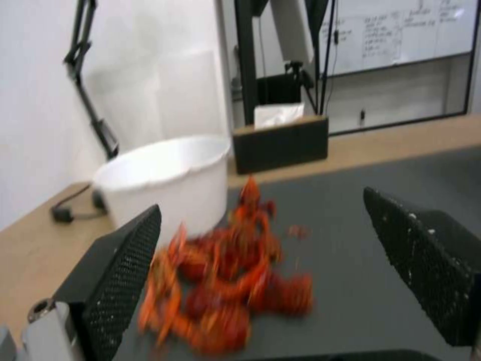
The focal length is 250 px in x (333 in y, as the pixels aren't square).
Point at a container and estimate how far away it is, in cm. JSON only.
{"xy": [156, 167], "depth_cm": 51.0}
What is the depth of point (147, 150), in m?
0.507
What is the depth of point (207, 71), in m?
0.650
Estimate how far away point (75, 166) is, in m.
0.752
